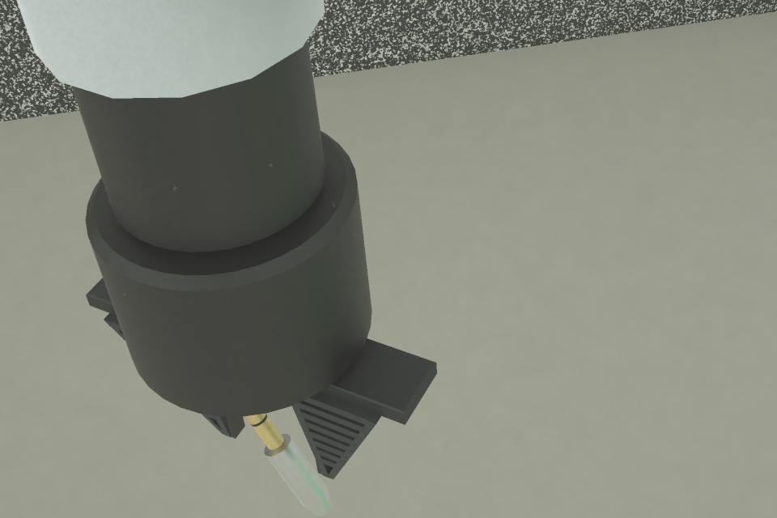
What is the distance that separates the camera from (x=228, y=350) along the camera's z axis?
10.94 inches

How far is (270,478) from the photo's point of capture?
63.78 inches

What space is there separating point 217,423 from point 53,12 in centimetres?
18.9

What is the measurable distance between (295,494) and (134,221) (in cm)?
14.8

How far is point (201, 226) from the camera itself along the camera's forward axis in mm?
258

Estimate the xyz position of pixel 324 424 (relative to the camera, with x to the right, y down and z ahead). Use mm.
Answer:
(-19, 51, 322)

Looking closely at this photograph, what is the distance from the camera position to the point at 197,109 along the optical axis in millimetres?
235

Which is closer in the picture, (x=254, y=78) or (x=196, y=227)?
(x=254, y=78)

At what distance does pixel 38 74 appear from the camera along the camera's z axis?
2342mm

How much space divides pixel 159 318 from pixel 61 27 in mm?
84

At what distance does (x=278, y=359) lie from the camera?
284mm

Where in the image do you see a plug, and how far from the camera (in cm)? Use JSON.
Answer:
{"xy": [292, 465], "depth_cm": 36.8}

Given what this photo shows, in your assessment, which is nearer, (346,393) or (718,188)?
(346,393)

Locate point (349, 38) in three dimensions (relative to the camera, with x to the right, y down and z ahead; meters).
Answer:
(-0.092, -0.519, 2.475)

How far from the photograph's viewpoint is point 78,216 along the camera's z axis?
2124mm

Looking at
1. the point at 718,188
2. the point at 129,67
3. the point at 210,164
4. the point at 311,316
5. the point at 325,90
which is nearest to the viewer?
the point at 129,67

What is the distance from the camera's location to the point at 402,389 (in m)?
0.304

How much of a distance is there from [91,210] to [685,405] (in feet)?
5.125
